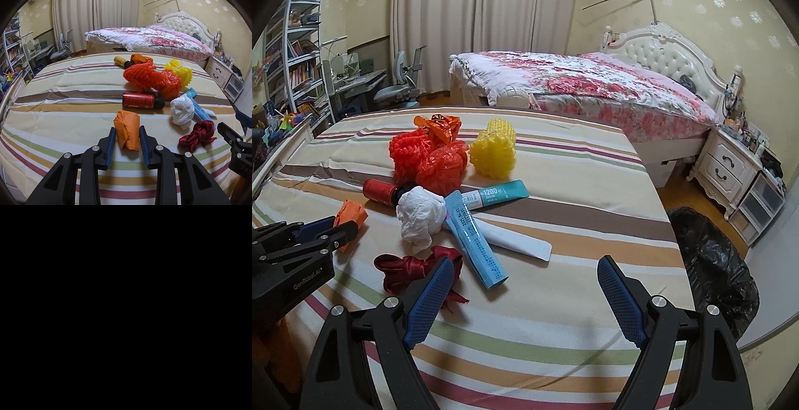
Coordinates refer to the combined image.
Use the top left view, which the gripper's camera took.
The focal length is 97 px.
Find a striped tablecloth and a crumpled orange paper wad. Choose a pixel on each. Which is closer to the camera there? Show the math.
Striped tablecloth: pixel (63, 98), depth ≈ 17.9 cm
Crumpled orange paper wad: pixel (127, 127), depth ≈ 11.4 cm
Comparison: 11.4 < 17.9
Answer: crumpled orange paper wad
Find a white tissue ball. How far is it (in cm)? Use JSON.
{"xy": [182, 110], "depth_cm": 12.5}
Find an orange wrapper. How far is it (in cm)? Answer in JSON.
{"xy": [140, 58], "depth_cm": 19.6}
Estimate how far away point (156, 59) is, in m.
0.310
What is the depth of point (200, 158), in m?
0.101
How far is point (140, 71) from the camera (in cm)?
15.3
